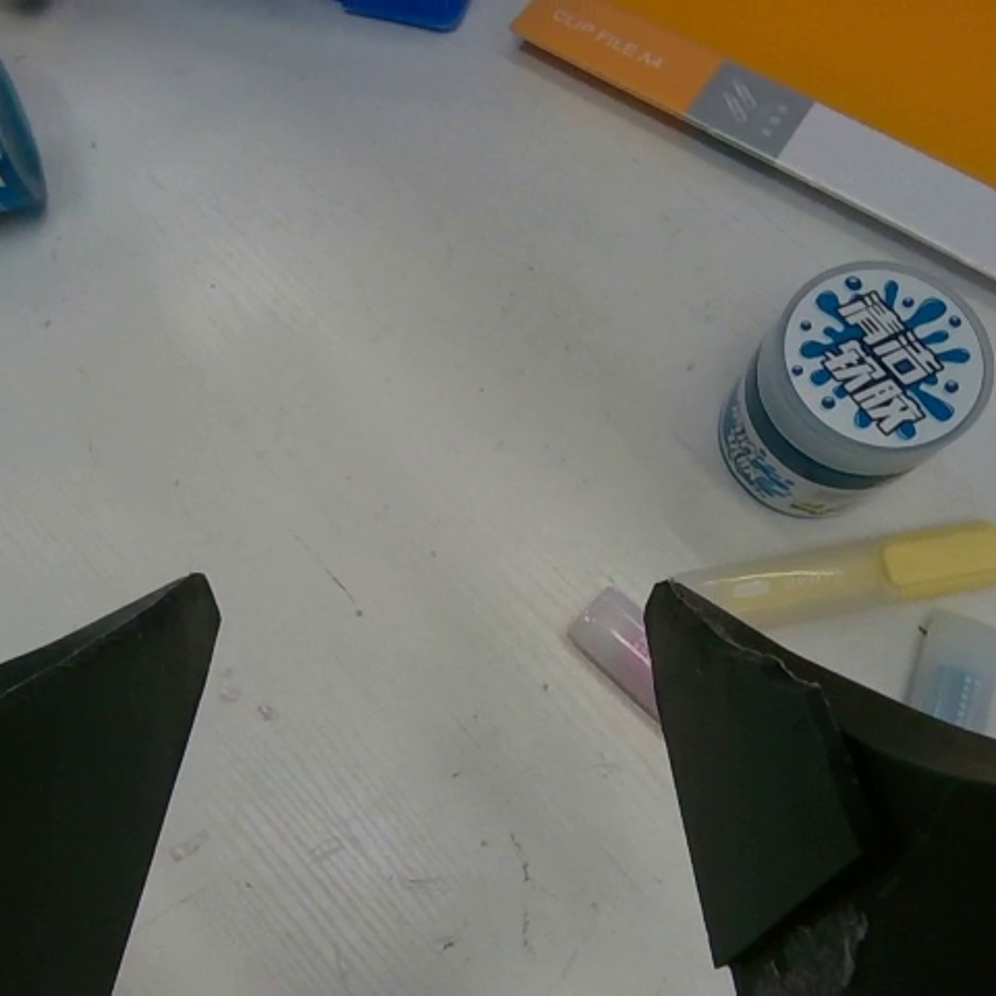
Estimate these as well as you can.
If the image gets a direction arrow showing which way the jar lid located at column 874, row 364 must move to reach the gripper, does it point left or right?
left
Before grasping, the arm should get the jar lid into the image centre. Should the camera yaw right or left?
right
